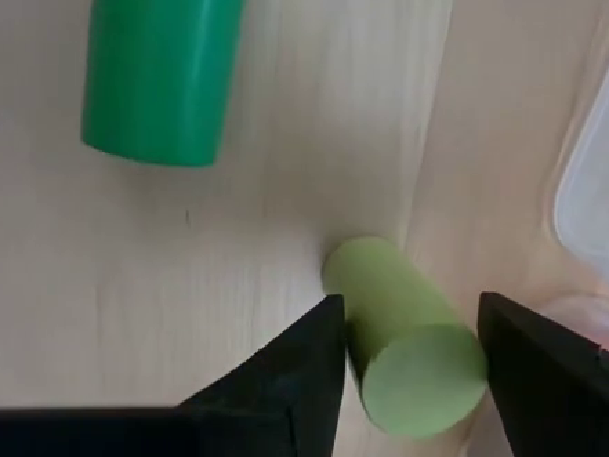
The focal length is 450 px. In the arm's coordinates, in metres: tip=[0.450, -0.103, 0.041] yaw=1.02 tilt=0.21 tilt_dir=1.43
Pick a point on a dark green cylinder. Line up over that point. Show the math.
Dark green cylinder: pixel (160, 73)
Spot straight below the gripper: (411, 324)
Gap right in the picture ≈ -0.053 m
Gap up in the picture ≈ 0.056 m
Picture right, in the arm's axes = (cos(yaw), sin(yaw)) = (cos(1.02), sin(1.02)) = (0.523, 0.852)
Picture up, in the arm's axes = (-sin(yaw), cos(yaw)) = (-0.852, 0.523)
Move = gap right × picture right + gap up × picture up = -0.053 × (0.523, 0.852) + 0.056 × (-0.852, 0.523) = (-0.075, -0.016) m
Target = tip + move = (0.450, -0.103) + (-0.075, -0.016) = (0.375, -0.119) m
Length of the move = √((-0.075)² + (-0.016)²) = 0.077 m
Lined up before the move (within 0.02 m)? 0.077 ≥ 0.02, so no
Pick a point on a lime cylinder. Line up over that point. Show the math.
Lime cylinder: pixel (403, 336)
Spot straight below the gripper: (411, 324)
Gap right in the picture ≈ -0.007 m
Gap up in the picture ≈ 0.005 m, after correcting for the viewing angle (in raw pixels, the point is below the landing spot)
Picture right, in the arm's axes = (cos(yaw), sin(yaw)) = (cos(1.02), sin(1.02)) = (0.523, 0.852)
Picture up, in the arm's axes = (-sin(yaw), cos(yaw)) = (-0.852, 0.523)
Move = gap right × picture right + gap up × picture up = -0.007 × (0.523, 0.852) + 0.005 × (-0.852, 0.523) = (-0.008, -0.003) m
Target = tip + move = (0.450, -0.103) + (-0.008, -0.003) = (0.442, -0.106) m
Length of the move = √((-0.008)² + (-0.003)²) = 0.009 m
Lined up before the move (within 0.02 m)? 0.009 < 0.02, so yes
